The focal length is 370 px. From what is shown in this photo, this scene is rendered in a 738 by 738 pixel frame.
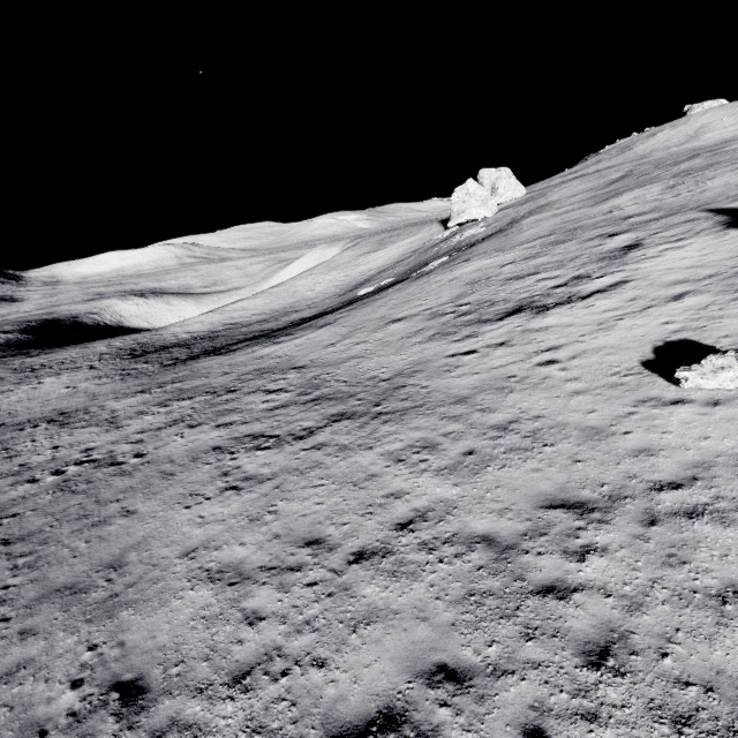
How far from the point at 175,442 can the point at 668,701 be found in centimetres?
1714

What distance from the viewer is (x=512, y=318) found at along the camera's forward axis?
55.5 ft

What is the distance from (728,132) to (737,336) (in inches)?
3338

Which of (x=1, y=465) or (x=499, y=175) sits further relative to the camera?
(x=499, y=175)

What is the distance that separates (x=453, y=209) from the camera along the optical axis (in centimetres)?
5462

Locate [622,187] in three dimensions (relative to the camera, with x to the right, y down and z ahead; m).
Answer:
(24.18, -17.35, 35.25)

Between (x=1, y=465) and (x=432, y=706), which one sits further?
(x=1, y=465)

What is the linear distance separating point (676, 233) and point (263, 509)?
76.0ft

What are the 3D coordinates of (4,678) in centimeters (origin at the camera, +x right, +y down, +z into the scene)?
(-759, 644, 768)

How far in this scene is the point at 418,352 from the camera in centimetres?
1725

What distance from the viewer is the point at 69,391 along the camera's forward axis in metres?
33.5

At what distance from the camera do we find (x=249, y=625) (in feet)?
24.2

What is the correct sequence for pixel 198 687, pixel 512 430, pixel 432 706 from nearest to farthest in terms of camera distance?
pixel 432 706
pixel 198 687
pixel 512 430

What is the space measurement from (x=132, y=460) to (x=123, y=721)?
453 inches

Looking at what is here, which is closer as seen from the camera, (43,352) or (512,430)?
(512,430)

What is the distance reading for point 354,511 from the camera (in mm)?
9445

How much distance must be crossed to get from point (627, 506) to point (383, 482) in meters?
5.53

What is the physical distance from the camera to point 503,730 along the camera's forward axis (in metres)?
4.95

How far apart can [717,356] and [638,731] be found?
28.7 feet

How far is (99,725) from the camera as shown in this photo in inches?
252

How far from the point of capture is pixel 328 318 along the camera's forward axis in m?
31.6

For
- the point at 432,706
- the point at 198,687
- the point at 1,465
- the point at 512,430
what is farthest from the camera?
the point at 1,465

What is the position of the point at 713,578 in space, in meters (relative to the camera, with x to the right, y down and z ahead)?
(5.43, 3.30, 5.82)
